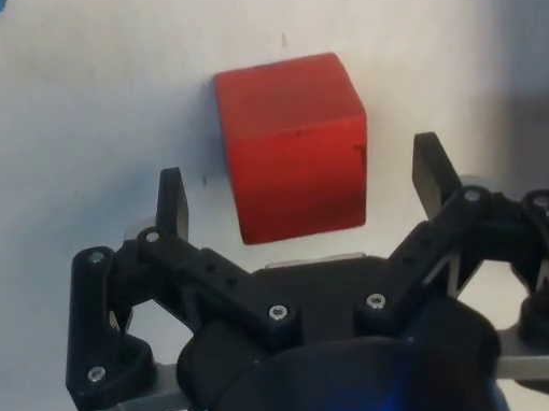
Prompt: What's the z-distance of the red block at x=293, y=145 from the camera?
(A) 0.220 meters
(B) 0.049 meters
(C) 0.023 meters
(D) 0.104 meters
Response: (A) 0.220 meters

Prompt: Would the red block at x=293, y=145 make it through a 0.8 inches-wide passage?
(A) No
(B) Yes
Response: (A) No

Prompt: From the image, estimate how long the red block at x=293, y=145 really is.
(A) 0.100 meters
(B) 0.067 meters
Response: (B) 0.067 meters

